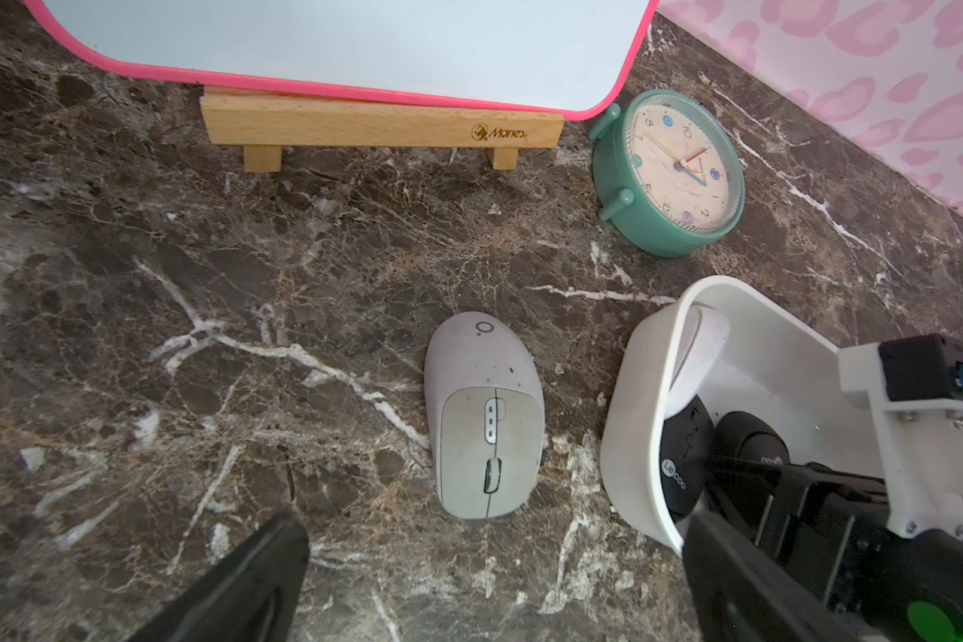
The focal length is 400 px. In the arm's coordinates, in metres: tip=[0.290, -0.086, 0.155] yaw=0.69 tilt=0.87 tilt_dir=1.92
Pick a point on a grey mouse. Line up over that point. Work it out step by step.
Grey mouse: at (482, 380)
Spot straight below the gripper: (399, 491)
Error right in the image ~ 0.033 m
Error up in the image ~ 0.052 m
Image right, in the arm's axes = (cos(yaw), sin(yaw)) = (cos(0.69), sin(0.69)) = (0.771, 0.637)
Image up, in the arm's axes = (-sin(yaw), cos(yaw)) = (-0.637, 0.771)
Move = error right * image right + error up * image up = 0.033 * (0.771, 0.637) + 0.052 * (-0.637, 0.771) = (-0.008, 0.061) m
New position = tip + move = (0.290, -0.086) + (-0.008, 0.061) = (0.282, -0.025) m
Distance to move = sqrt((-0.008)**2 + 0.061**2) = 0.062 m
Already lined up (within 0.02 m)? 0.062 >= 0.02, so no
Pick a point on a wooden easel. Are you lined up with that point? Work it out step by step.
Wooden easel: at (263, 121)
Spot straight below the gripper: (399, 491)
Error right in the image ~ -0.084 m
Error up in the image ~ 0.155 m
Image right, in the arm's axes = (cos(yaw), sin(yaw)) = (cos(0.69), sin(0.69)) = (0.771, 0.637)
Image up, in the arm's axes = (-sin(yaw), cos(yaw)) = (-0.637, 0.771)
Move = error right * image right + error up * image up = -0.084 * (0.771, 0.637) + 0.155 * (-0.637, 0.771) = (-0.163, 0.066) m
New position = tip + move = (0.290, -0.086) + (-0.163, 0.066) = (0.127, -0.020) m
Distance to move = sqrt((-0.163)**2 + 0.066**2) = 0.176 m
Lined up (within 0.02 m)? 0.176 >= 0.02, so no
